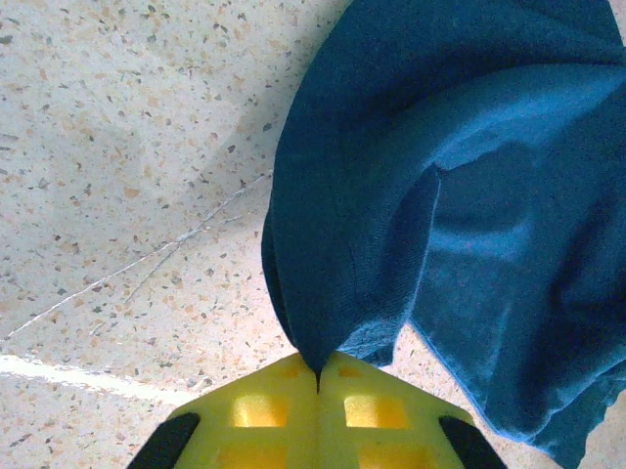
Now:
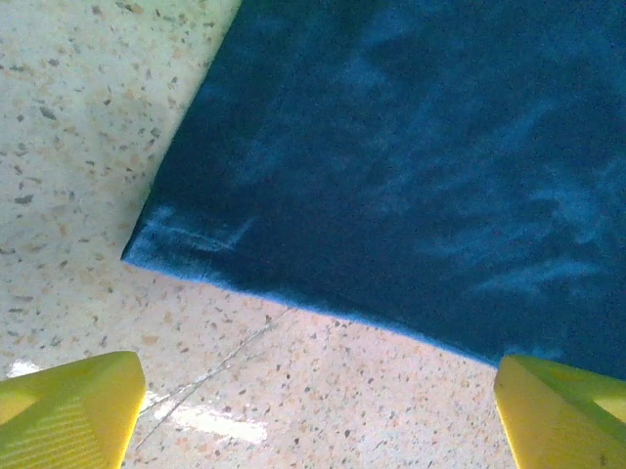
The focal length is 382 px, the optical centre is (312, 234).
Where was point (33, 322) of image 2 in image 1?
[21, 163]
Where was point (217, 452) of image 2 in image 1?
[203, 315]
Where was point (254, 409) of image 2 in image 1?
[236, 275]
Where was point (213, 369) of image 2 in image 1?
[194, 229]
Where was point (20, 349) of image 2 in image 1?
[9, 187]
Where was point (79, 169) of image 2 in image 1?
[54, 15]
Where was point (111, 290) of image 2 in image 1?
[92, 138]
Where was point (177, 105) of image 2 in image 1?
out of view
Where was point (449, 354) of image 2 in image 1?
hidden
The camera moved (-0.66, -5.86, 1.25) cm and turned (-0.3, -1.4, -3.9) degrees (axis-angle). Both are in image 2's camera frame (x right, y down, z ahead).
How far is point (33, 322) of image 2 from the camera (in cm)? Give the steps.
In image 1: (21, 163)
Lens distortion: small
Corrected for the turn = (21, 163) rotated by (0.3, 1.4, 3.9) degrees = (41, 143)
Shift in y = 143 - 322 = -179 px
Pixels from centre = 143 - 234 = -91 px
Depth = (focal length · move down - pixels from centre · move ahead) / shift = (382 · (-5.86) - (-91) · 1.25) / (-179) = (-2238.52 - (-113.75)) / (-179) = -2124.77 / (-179) = 11.9 cm
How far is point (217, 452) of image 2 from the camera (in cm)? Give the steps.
In image 1: (203, 315)
Lens distortion: small
Corrected for the turn = (203, 315) rotated by (0.3, 1.4, 3.9) degrees = (208, 305)
Shift in y = 305 - 452 = -147 px
Pixels from centre = 305 - 234 = 71 px
Depth = (focal length · move down - pixels from centre · move ahead) / shift = (382 · (-5.86) - 71 · 1.25) / (-147) = (-2238.52 - 88.75) / (-147) = -2327.27 / (-147) = 15.8 cm
